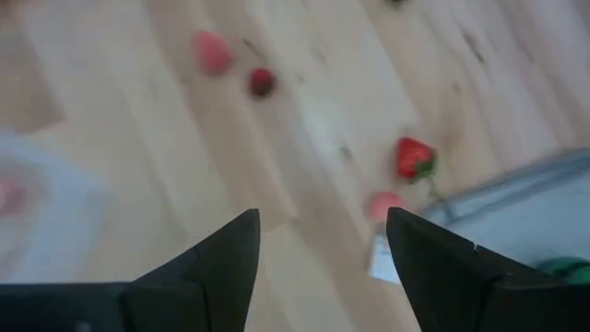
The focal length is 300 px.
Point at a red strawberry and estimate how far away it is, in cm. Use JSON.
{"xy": [417, 155], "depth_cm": 24.4}
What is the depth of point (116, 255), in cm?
22.4
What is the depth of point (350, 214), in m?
0.247
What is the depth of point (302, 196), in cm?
24.5
